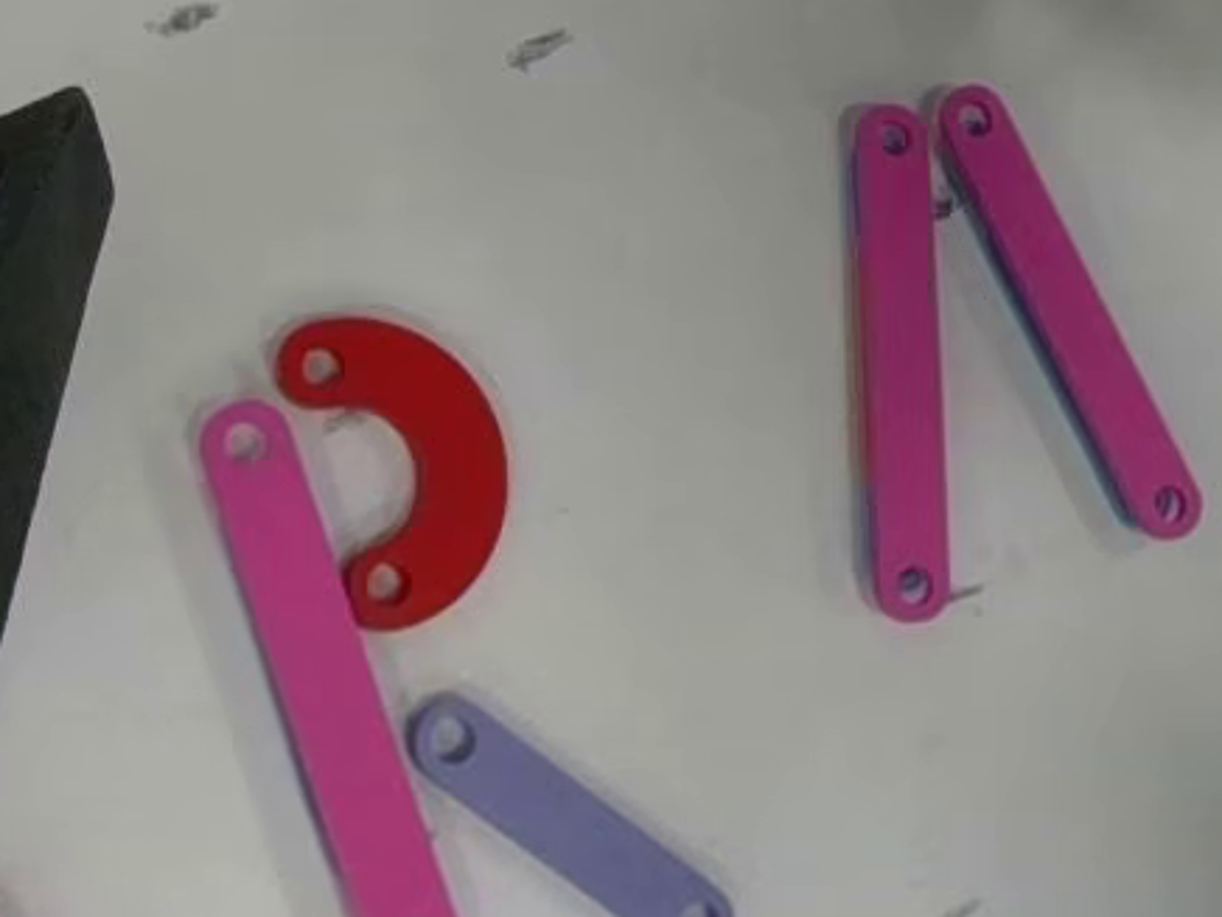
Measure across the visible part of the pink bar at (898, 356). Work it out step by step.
Physical size ≈ 12.9 cm
Edge pixels: (888, 107), (910, 619)
Size in the image = sqrt((910 - 888)^2 + (619 - 107)^2) = 512 px
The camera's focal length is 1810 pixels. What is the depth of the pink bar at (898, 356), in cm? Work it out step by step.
Distance = focal length * physical size / size in the image = 1810 * 12.9 / 512 = 45.6 cm
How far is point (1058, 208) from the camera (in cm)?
49.2
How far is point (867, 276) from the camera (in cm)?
45.5
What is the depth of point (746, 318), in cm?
45.2
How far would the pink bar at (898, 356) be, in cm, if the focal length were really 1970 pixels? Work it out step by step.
Distance = focal length * physical size / size in the image = 1970 * 12.9 / 512 = 49.6 cm
